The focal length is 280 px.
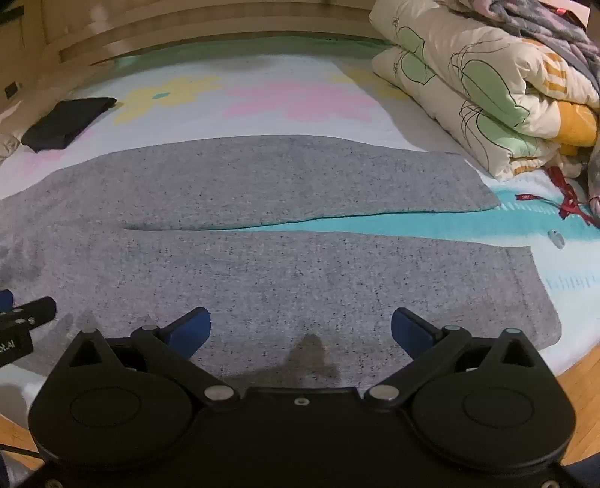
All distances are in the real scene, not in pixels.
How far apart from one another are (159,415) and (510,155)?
45.1 centimetres

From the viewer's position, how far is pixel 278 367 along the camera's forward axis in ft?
0.575

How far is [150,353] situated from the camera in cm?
7.1

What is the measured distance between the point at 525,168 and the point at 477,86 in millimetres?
147

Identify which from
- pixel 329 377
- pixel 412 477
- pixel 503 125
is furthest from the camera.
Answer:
pixel 503 125

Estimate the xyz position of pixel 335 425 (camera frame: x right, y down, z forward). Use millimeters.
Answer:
(6, 35, 49)

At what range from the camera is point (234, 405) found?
0.054m

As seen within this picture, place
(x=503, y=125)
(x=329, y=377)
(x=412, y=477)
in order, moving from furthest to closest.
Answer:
1. (x=503, y=125)
2. (x=329, y=377)
3. (x=412, y=477)

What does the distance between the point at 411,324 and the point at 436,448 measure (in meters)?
0.073

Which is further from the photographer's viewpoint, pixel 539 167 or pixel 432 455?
pixel 539 167

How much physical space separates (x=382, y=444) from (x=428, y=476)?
0.039 feet

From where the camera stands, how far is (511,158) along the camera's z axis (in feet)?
1.051

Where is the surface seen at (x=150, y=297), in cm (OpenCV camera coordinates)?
(-12.8, 3.6, 20.0)

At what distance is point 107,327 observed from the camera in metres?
0.179

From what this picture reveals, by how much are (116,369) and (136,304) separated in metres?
0.164

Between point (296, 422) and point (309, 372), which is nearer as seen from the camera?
point (296, 422)

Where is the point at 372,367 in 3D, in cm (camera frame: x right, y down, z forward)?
(4.5, 7.9, 17.7)

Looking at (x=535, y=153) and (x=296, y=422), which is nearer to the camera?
(x=296, y=422)

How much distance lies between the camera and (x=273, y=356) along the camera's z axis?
0.180 metres

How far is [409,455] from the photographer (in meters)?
0.039

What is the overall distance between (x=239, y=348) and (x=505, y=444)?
0.569ft

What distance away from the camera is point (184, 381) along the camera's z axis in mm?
60

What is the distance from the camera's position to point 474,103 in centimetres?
33.6
